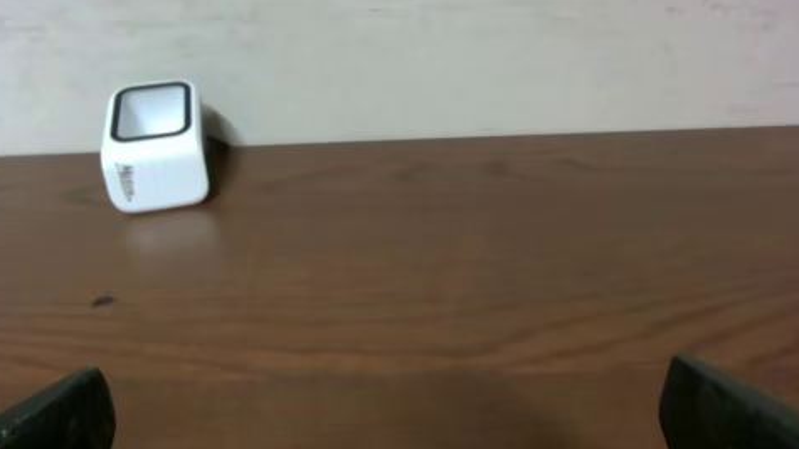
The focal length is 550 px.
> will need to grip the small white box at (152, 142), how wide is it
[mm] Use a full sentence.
A grasp on the small white box at (152, 142) requires a jaw opening of about 86 millimetres.
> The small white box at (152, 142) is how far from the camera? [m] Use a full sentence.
The small white box at (152, 142) appears at a camera distance of 0.47 metres.
